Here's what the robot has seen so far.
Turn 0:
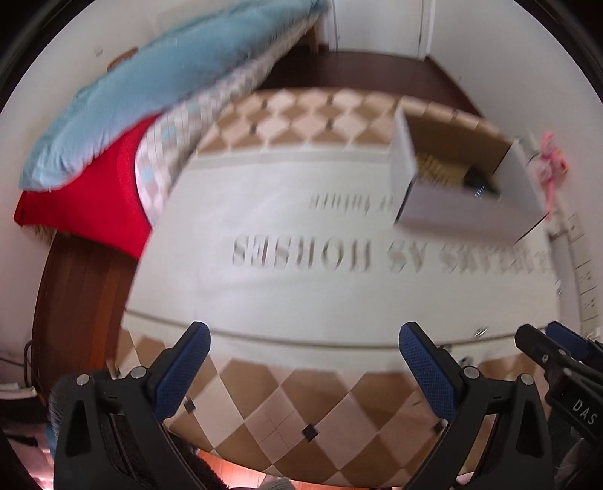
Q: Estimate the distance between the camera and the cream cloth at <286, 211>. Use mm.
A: 251
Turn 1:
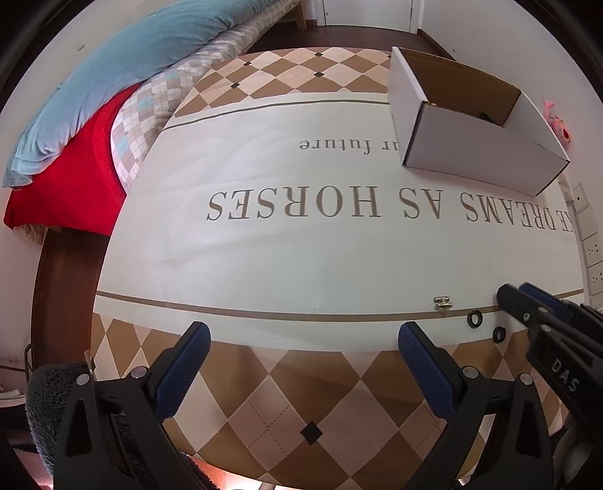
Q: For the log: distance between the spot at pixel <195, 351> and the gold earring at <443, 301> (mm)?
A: 157
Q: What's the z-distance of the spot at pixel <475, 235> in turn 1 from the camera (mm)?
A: 152
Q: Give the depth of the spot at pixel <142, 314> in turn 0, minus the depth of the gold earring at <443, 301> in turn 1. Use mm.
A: 79
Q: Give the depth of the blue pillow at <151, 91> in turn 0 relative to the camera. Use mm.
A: 284
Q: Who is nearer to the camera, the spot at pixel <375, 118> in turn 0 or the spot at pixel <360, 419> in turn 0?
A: spot at pixel <360, 419> in turn 0
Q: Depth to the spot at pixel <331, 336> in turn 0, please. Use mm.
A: 193
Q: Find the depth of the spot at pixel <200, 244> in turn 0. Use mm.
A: 247
